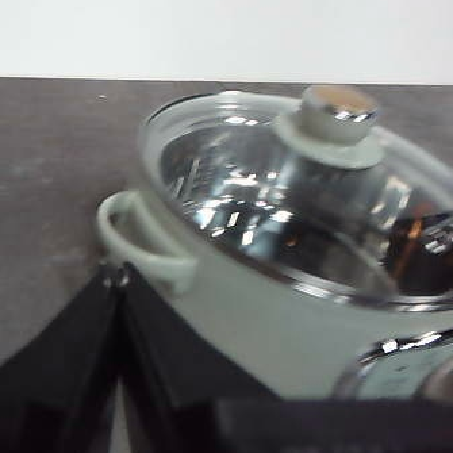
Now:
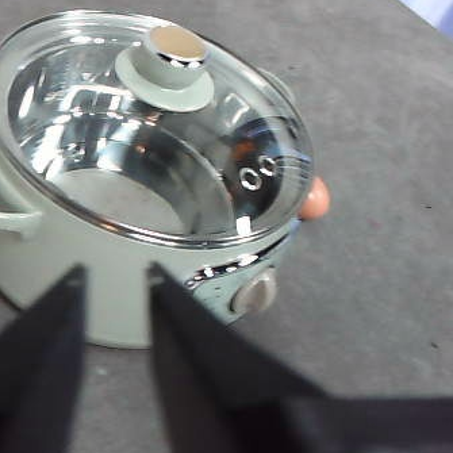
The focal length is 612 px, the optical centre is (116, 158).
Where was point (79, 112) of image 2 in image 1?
[228, 199]
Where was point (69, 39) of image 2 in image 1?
[221, 119]
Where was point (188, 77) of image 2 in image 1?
[356, 132]
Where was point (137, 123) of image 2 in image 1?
[286, 214]
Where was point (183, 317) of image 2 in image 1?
on the gripper
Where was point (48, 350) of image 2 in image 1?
on the gripper
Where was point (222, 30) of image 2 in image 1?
hidden
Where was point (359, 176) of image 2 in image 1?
out of view
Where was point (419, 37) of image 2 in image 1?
out of view
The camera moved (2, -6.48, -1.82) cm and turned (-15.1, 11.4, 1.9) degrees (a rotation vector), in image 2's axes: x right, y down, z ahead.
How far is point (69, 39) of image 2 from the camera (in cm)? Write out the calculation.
In image 1: (221, 119)
Lens distortion: small
Without the rotation = (221, 119) rotated by (15.1, -11.4, -1.9) degrees = (96, -50)
Shift in y = -50 − 39 = -89 px
Pixels from centre = -50 − 158 = -208 px
Depth = (focal length × move down − pixels from centre × move ahead) ÷ shift = (612 × (-6.48) − (-208) × (-1.82)) ÷ (-89) = (-3965.76 − 378.56) ÷ (-89) = -4344.32 ÷ (-89) = 48.8 cm
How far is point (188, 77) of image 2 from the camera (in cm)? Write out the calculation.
In image 1: (356, 132)
Lens distortion: small
Without the rotation = (356, 132) rotated by (15.1, -11.4, -1.9) degrees = (228, -36)
Shift in y = -36 − 77 = -113 px
Pixels from centre = -36 − 158 = -194 px
Depth = (focal length × move down − pixels from centre × move ahead) ÷ shift = (612 × (-6.48) − (-194) × (-1.82)) ÷ (-113) = (-3965.76 − 353.08) ÷ (-113) = -4318.84 ÷ (-113) = 38.2 cm
